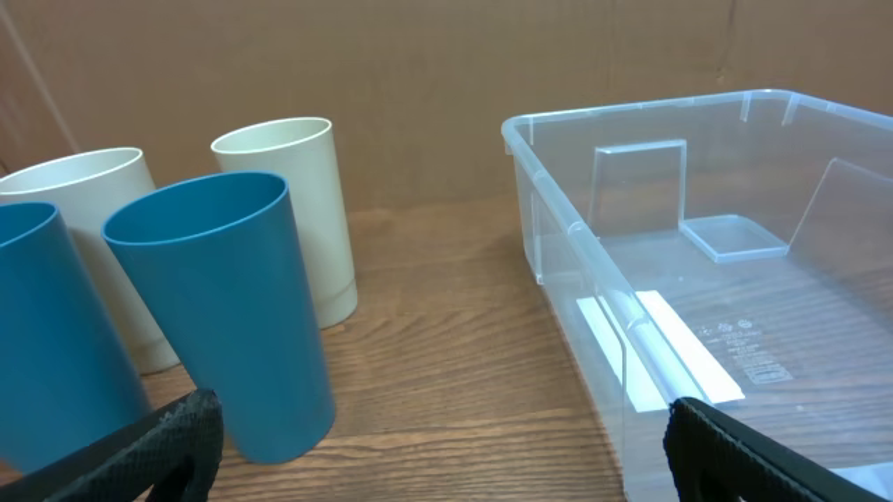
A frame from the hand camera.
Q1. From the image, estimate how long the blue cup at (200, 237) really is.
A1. 17.8 centimetres.

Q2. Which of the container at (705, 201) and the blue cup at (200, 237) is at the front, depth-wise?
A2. The blue cup.

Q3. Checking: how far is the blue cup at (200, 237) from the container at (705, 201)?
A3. 46.5 centimetres.

